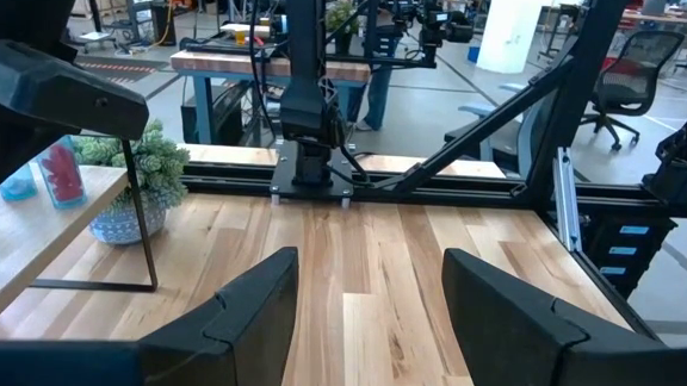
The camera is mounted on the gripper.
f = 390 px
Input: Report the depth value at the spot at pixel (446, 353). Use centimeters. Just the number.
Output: 37.2
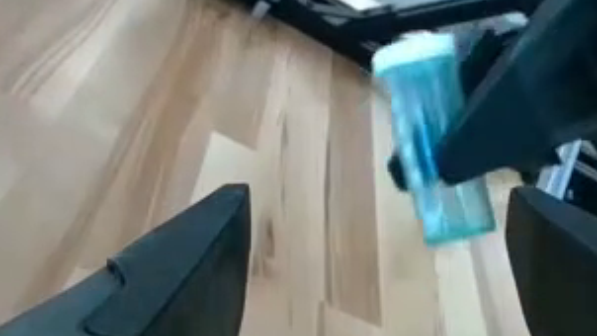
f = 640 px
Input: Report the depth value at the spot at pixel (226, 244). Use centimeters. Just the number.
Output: 8.7
